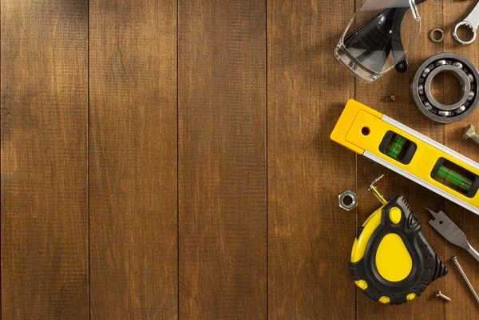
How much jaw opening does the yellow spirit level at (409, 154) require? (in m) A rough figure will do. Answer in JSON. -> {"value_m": 0.04}
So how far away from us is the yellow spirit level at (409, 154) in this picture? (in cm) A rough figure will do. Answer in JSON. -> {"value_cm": 67}
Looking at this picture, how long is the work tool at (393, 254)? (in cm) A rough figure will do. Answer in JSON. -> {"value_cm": 12}
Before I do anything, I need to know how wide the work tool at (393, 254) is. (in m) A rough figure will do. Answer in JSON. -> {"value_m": 0.08}
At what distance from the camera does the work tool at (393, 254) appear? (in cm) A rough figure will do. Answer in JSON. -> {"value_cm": 66}
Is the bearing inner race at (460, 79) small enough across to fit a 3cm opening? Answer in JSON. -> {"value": false}
